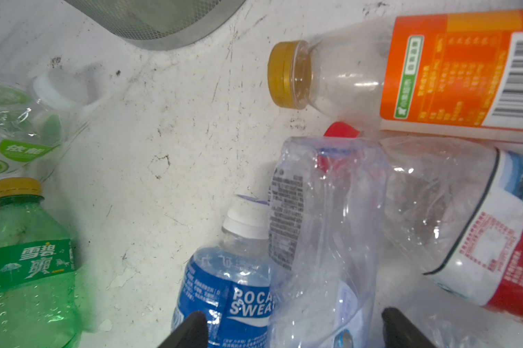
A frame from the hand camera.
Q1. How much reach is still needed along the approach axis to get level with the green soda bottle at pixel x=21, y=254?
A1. Roughly 0.090 m.

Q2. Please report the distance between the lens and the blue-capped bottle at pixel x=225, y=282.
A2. It's about 0.129 m away.

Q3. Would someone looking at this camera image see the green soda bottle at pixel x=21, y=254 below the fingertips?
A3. No.

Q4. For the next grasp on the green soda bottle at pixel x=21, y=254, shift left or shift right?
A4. Left!

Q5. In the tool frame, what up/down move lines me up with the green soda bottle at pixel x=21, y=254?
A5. You'd move 0.046 m down.

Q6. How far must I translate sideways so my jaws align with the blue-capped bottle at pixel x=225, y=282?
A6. That's 0.035 m left.

